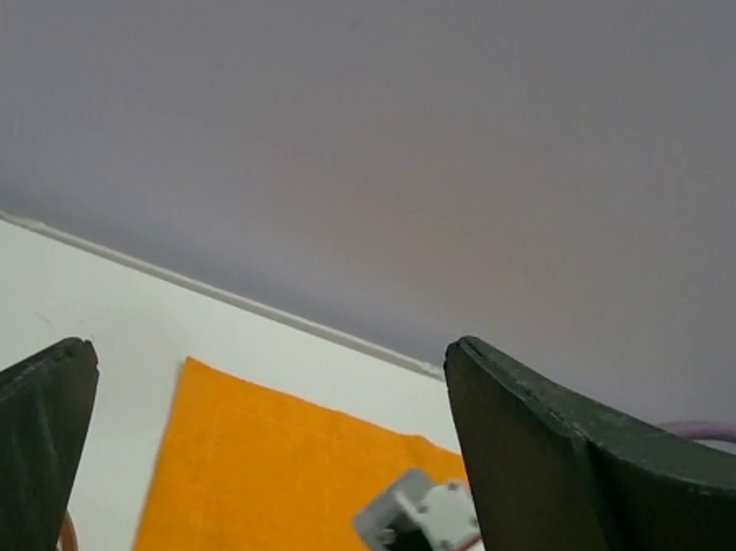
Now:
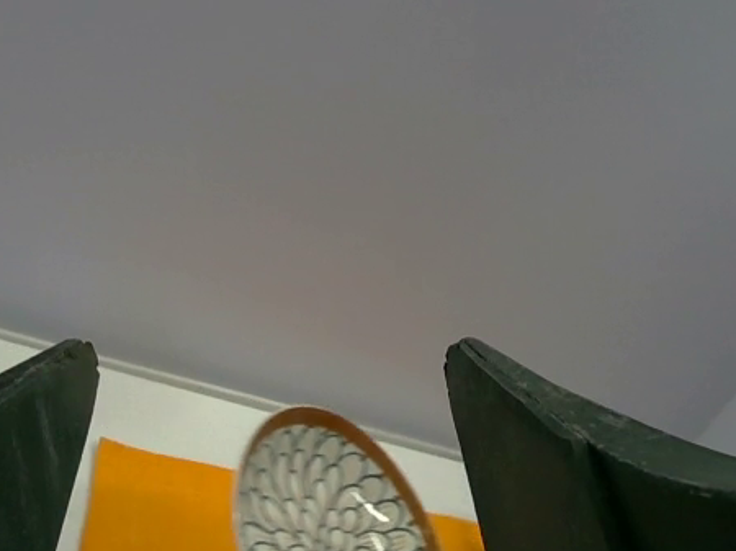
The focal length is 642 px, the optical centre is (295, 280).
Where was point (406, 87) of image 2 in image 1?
[534, 1]
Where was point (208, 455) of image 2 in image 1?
[289, 384]
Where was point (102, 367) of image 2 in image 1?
[183, 289]
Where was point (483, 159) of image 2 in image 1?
[615, 88]
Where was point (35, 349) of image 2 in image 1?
[125, 264]
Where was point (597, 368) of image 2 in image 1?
[720, 330]
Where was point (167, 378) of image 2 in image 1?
[253, 303]
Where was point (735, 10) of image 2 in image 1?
out of view
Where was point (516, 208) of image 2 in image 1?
[647, 146]
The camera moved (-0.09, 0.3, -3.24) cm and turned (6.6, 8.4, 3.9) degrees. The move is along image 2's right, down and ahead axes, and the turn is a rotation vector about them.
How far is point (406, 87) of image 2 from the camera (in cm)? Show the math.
In image 1: (534, 1)
Lens distortion: small
With the camera's turn undone = (534, 1) rotated by (-6.6, -8.4, -3.9) degrees = (409, 83)
Disparity in y = 83 − 87 = -4 px, too small to triangulate
Depth by eye ≈ 68.8 cm
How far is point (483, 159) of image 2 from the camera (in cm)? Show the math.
In image 1: (615, 88)
Lens distortion: small
With the camera's turn undone = (615, 88) rotated by (-6.6, -8.4, -3.9) degrees = (488, 158)
Disparity in x = 488 − 483 = 5 px, too small to triangulate
Depth by eye ≈ 73.7 cm
